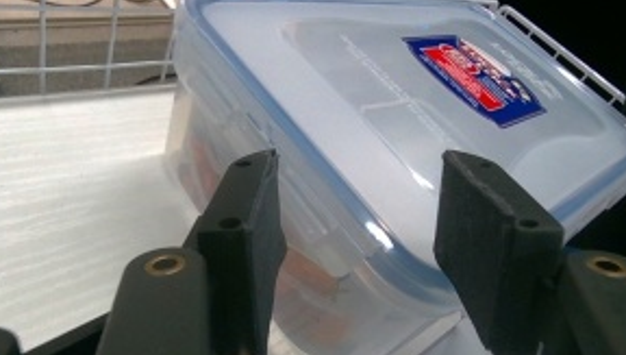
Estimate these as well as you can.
<question>Given point column 42, row 275 and point column 227, row 249, return the one farther from the camera. Answer in a sentence.</question>
<answer>Depth comparison of point column 42, row 275 and point column 227, row 249: the farther is point column 42, row 275.</answer>
<question>Relative to the camera, is point column 96, row 125 nearer than point column 231, row 260? Write 1 for yes and 0 for no.</question>
<answer>0</answer>
<question>Which is the closer of the two, point column 224, row 245 or point column 66, row 299? Answer in a sentence.</question>
<answer>Of the two, point column 224, row 245 and point column 66, row 299, the one nearest the camera is point column 224, row 245.</answer>
<question>Report the depth value at point column 146, row 240. Use mm. Answer in a sentence.</question>
<answer>From the lens, point column 146, row 240 is about 388 mm away.</answer>
<question>Measure how far point column 42, row 275 and point column 224, row 245 are from each other. Use mm. Answer in a sentence.</question>
<answer>A straight line from point column 42, row 275 to point column 224, row 245 would be 314 mm long.</answer>
